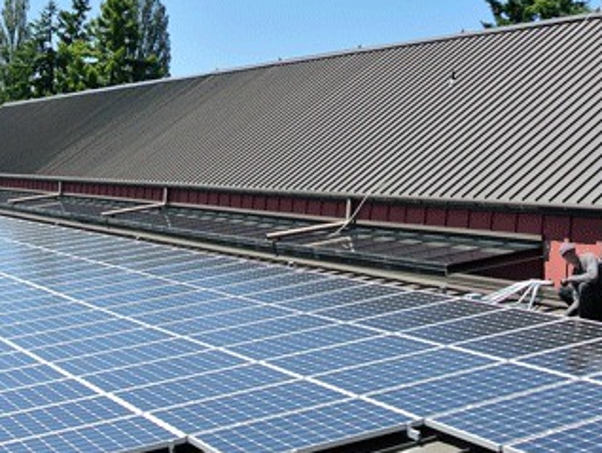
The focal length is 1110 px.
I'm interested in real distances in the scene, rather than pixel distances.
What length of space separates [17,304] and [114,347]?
4.52m

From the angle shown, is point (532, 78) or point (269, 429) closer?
point (269, 429)

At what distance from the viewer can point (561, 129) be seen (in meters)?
22.6

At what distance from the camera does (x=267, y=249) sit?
23.6m

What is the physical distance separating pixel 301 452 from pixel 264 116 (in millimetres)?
26338

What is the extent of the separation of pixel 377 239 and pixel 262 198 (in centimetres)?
721

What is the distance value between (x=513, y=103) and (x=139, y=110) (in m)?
24.7

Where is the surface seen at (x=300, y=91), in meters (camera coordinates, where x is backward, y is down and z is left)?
(-35.28, -4.20, 0.01)

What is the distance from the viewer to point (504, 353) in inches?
468

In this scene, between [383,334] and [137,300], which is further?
[137,300]

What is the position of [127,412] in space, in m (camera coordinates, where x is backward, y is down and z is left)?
(-10.85, 1.80, 1.68)

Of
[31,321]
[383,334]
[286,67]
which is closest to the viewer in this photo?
[383,334]

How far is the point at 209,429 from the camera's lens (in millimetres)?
10012

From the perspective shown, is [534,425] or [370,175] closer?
[534,425]

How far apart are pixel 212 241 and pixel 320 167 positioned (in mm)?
3991

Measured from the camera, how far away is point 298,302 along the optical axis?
15946 millimetres

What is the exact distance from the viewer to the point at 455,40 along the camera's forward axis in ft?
102

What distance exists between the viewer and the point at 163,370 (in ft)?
39.9

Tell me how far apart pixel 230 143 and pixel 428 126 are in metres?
9.71

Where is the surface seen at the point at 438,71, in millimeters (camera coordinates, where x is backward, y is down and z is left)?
(-29719, -4138, -3665)

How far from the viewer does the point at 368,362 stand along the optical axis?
38.8ft

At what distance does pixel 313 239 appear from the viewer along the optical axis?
23.7 m

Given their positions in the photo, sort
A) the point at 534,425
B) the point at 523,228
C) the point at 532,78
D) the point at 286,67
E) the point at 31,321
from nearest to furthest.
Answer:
the point at 534,425 < the point at 31,321 < the point at 523,228 < the point at 532,78 < the point at 286,67
